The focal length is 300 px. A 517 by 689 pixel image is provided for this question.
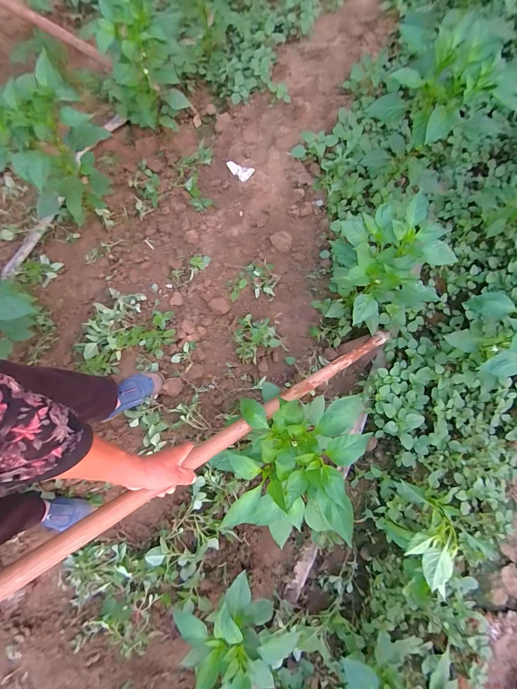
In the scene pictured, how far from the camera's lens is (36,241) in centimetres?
110.3

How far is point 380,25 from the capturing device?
4.206 feet

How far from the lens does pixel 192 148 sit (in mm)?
1169

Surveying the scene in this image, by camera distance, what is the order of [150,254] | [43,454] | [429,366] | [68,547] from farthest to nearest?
1. [150,254]
2. [429,366]
3. [68,547]
4. [43,454]

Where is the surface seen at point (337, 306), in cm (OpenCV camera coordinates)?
(26.6, -12.7, 101.0)

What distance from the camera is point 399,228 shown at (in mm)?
720

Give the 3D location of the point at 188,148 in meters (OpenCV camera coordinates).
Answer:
(-0.277, -0.772, 1.176)

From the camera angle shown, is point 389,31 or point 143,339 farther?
point 389,31

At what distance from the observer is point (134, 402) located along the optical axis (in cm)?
91.4

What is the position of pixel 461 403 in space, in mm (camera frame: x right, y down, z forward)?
(626, 183, 922)

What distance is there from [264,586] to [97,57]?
1820 millimetres

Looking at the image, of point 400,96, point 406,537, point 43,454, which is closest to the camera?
point 43,454

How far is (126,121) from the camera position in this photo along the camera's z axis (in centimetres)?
121.3

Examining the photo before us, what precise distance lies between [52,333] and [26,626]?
84.2 cm

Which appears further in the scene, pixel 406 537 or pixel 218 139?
pixel 218 139

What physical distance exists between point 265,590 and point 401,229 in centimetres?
109.7

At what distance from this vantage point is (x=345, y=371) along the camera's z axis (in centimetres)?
104.7

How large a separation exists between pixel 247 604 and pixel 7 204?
155.8 centimetres

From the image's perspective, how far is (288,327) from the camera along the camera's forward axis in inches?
42.69

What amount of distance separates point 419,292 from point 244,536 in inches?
34.06

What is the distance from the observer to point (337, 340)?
103.9 centimetres

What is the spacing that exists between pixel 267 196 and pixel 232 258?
0.27m

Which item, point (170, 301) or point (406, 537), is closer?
point (406, 537)
